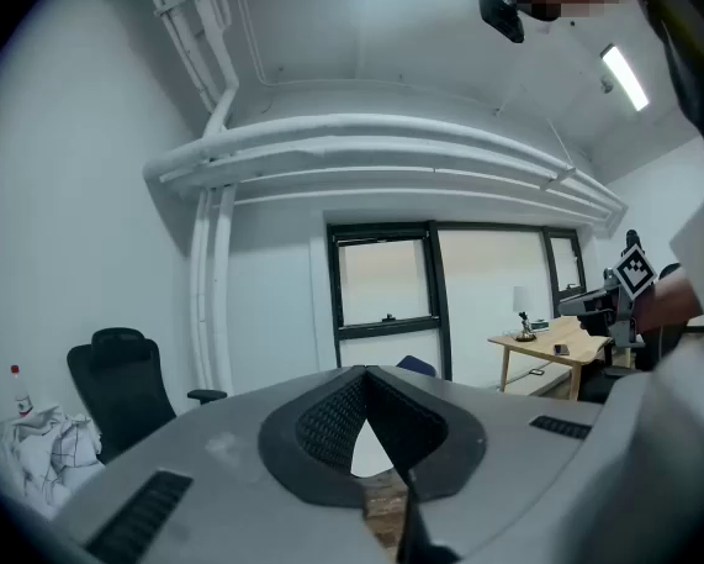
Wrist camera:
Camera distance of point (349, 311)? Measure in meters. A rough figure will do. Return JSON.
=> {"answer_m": 1.53}
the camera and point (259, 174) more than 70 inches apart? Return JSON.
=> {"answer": false}
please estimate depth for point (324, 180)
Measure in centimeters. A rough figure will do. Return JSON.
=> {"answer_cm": 122}
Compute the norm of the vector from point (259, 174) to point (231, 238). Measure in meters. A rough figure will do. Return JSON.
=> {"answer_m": 0.51}
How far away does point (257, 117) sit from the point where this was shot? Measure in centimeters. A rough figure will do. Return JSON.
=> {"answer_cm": 113}
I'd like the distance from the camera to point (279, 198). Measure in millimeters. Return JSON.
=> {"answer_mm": 1219}
